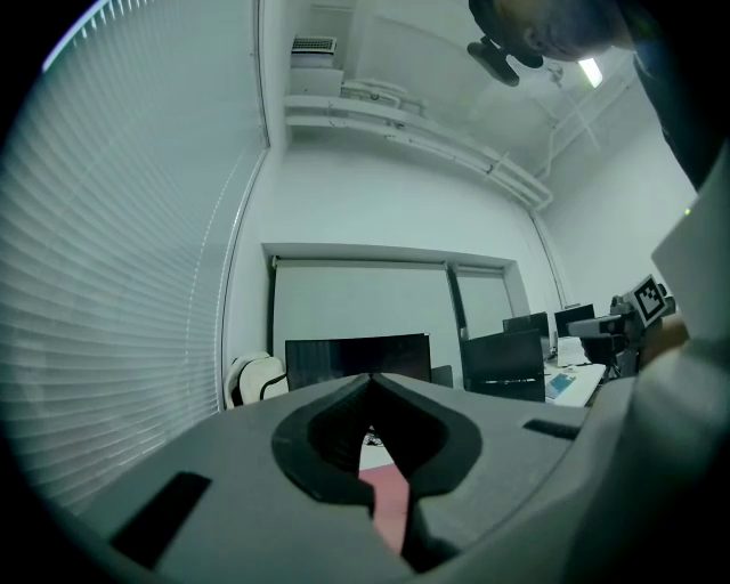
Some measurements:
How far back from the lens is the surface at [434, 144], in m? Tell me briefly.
Depth: 1.24 m.
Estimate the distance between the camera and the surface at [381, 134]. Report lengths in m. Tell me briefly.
Around 1.15 m.
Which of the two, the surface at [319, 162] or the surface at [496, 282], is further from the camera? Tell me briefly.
The more distant is the surface at [496, 282].
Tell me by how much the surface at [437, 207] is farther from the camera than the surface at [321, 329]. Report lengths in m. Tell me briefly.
0.34 m behind.
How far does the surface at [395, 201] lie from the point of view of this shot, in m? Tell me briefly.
Roughly 1.25 m.
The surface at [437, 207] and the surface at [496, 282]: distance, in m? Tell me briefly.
It's about 0.99 m.
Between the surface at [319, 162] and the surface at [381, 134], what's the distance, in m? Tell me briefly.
Approximately 0.58 m.
